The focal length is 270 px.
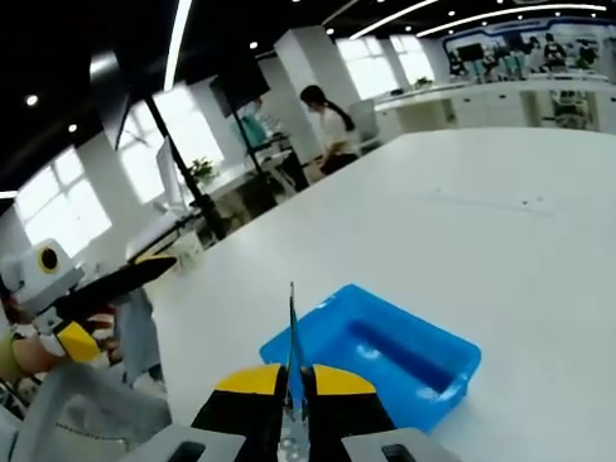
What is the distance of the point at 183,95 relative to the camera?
145.68 inches

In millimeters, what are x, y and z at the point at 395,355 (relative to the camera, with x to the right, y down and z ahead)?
(87, 121, 232)

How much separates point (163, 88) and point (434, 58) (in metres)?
6.515

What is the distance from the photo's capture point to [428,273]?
32.3 centimetres

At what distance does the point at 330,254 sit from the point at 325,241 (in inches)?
2.03

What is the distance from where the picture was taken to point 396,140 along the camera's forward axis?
105.6 centimetres

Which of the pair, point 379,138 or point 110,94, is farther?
point 379,138

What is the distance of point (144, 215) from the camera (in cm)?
369.2

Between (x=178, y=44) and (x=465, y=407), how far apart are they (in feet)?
11.355

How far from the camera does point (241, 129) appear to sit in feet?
5.997

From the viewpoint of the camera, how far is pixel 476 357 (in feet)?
0.481

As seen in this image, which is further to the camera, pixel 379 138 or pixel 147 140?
pixel 147 140

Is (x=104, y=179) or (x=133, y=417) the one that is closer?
(x=133, y=417)

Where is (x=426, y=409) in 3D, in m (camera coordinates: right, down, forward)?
(0.100, 0.147, 0.169)

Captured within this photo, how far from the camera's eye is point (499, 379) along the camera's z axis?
0.160m

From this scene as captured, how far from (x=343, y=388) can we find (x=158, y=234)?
0.817 m

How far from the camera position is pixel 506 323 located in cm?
20.2
